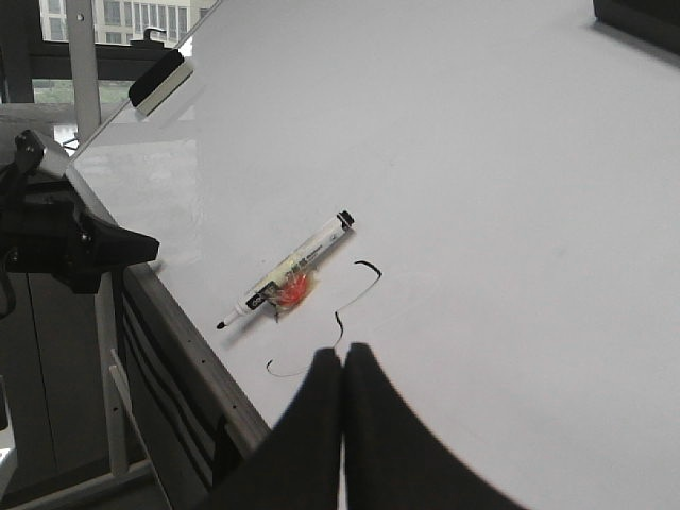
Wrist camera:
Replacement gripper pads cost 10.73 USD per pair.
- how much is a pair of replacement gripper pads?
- A pair of replacement gripper pads costs 10.73 USD.
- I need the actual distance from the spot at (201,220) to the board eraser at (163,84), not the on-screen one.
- 13.5 inches
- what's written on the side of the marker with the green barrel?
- The marker's barrel is white, not green, with dark lettering on it.
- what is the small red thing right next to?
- the marker
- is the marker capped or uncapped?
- uncapped, tip exposed
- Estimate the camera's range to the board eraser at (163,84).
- 31.5 inches
